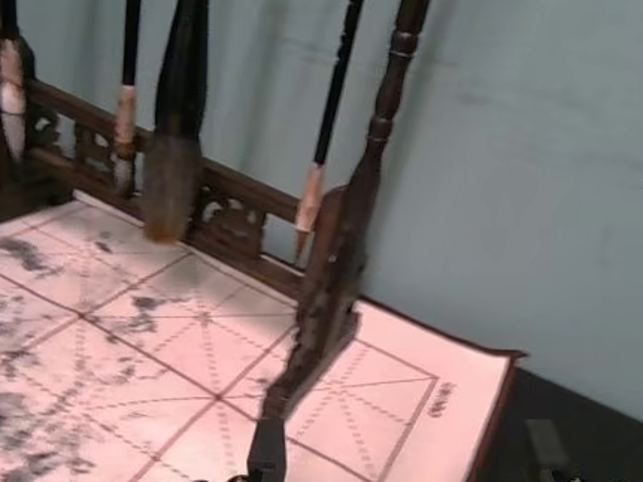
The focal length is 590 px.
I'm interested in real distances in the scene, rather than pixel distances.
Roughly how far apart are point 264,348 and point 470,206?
164 mm

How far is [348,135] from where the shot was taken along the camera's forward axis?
1.348ft

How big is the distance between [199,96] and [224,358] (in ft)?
0.501

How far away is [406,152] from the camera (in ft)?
1.308

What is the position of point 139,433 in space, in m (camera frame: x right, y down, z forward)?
(-0.089, 0.095, 0.297)

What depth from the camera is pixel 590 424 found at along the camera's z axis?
365mm

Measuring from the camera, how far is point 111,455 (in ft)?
0.930

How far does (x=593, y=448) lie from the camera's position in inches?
13.76

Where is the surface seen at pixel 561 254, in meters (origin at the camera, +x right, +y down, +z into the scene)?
(0.159, 0.009, 0.376)

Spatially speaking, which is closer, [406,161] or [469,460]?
[469,460]

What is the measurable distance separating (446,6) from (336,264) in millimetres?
179

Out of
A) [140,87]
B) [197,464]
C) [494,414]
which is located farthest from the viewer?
[140,87]

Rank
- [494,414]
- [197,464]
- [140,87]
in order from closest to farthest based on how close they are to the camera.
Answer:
[197,464], [494,414], [140,87]

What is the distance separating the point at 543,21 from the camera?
336mm

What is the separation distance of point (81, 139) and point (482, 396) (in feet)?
0.983

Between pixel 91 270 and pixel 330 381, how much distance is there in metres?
0.175

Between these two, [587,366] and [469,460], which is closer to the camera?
[469,460]

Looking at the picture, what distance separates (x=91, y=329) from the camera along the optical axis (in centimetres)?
35.3

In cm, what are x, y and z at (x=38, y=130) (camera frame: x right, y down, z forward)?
(-18.3, -7.2, 40.0)

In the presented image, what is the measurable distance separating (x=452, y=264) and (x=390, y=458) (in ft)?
0.492

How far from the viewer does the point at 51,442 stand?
0.284 m

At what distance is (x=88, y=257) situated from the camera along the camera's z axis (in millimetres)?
413
